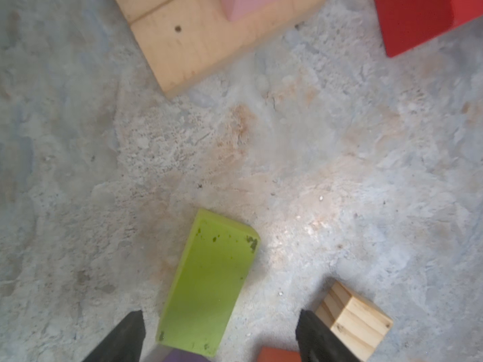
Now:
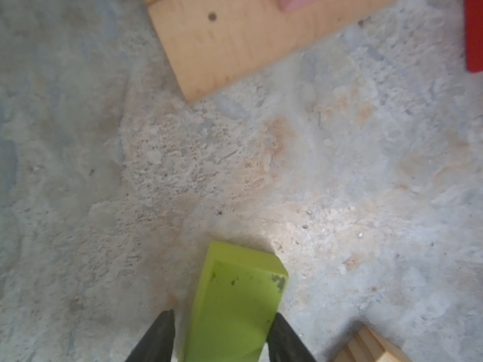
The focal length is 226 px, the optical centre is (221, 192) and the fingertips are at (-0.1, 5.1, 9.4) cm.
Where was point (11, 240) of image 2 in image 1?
[28, 220]
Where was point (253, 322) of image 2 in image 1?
[230, 277]
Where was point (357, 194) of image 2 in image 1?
[313, 163]
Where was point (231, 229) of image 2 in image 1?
[210, 199]
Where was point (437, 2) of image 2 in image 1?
[355, 7]
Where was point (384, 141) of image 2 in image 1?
[329, 117]
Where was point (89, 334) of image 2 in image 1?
[95, 303]
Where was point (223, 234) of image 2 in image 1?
[204, 204]
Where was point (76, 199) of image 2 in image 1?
[81, 182]
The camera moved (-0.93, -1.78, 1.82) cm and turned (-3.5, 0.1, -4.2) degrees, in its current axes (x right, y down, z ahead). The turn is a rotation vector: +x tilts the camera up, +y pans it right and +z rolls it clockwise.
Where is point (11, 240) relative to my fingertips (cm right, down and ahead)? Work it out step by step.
Same point in image 1: (28, 220)
Lens distortion: small
Corrected for the turn = (28, 220) rotated by (3.5, -0.1, 4.2) degrees = (27, 192)
Parallax in y = 192 - 240 = -48 px
Pixels from centre = 192 - 192 = 0 px
Depth = (focal length * move down - pixels from centre * move ahead) / parallax = (226 * (-1.78) - 0 * 1.82) / (-48) = (-402.28 - 0) / (-48) = -402.28 / (-48) = 8.4 cm
Right of the camera: about -7.8 cm
Down from the camera: about 1.6 cm
From the fingertips = (right, down, depth) - fingertips = (-7.8, 1.6, 8.4) - (-0.1, 5.1, 9.4) = (-7.7, -3.5, -1.0) cm
If I closed now, would that point be between the fingertips? no
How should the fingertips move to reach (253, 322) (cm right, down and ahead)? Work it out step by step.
Same point in image 1: (230, 277)
Lens distortion: small
Corrected for the turn = (230, 277) rotated by (3.5, -0.1, 4.2) degrees = (224, 262)
Parallax in y = 262 - 322 = -60 px
Pixels from centre = 262 - 192 = 70 px
Depth = (focal length * move down - pixels from centre * move ahead) / parallax = (226 * (-1.78) - 70 * 1.82) / (-60) = (-402.28 - 127.4) / (-60) = -529.68 / (-60) = 8.8 cm
Right of the camera: about 1.3 cm
Down from the camera: about 4.7 cm
From the fingertips = (right, down, depth) - fingertips = (1.3, 4.7, 8.8) - (-0.1, 5.1, 9.4) = (1.4, -0.4, -0.6) cm
If I closed now, would that point be between the fingertips? yes
